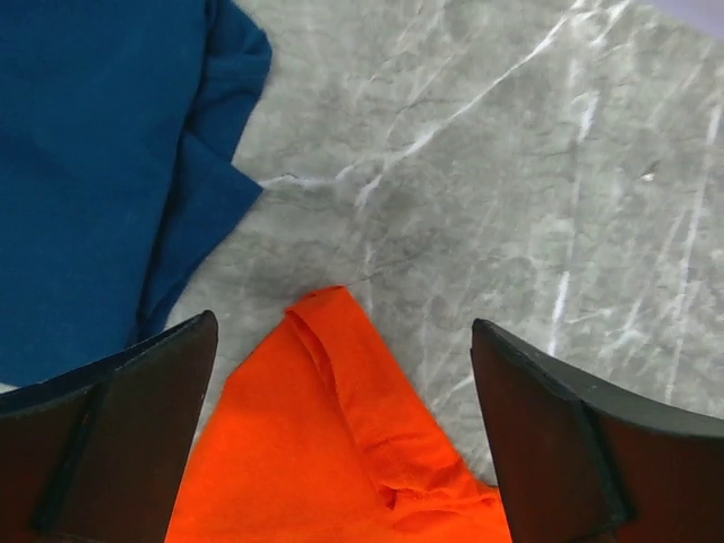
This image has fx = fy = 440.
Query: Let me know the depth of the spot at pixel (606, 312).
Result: 291 millimetres.
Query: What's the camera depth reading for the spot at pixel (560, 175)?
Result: 265 millimetres.
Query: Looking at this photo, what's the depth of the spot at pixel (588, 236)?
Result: 277 millimetres.
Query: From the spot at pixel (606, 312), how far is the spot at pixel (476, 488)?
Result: 141 millimetres.
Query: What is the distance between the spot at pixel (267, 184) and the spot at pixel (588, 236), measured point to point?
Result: 200 millimetres.
